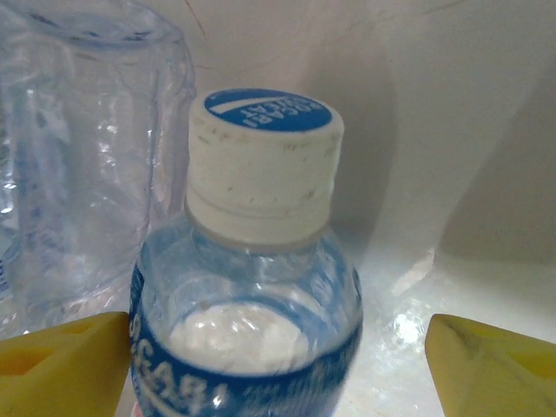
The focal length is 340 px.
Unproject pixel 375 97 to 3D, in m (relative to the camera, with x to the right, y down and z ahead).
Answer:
(0.024, -0.027, 0.083)

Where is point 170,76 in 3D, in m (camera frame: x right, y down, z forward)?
(-0.032, -0.040, 0.104)

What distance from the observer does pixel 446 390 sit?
0.085 m

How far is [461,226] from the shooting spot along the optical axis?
0.291 feet

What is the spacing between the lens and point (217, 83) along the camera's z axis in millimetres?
100

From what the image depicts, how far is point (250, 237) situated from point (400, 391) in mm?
98

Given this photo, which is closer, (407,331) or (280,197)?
(280,197)

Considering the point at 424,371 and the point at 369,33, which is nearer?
the point at 369,33

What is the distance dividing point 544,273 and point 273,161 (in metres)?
0.075

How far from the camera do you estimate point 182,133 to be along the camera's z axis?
0.369 feet

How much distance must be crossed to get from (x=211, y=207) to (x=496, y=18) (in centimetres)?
6.9

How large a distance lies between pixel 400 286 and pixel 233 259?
0.059m

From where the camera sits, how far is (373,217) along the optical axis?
0.099m

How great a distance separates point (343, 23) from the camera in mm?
78

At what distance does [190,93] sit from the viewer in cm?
10.5

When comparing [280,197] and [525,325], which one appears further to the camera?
[525,325]

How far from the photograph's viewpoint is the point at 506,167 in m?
0.078
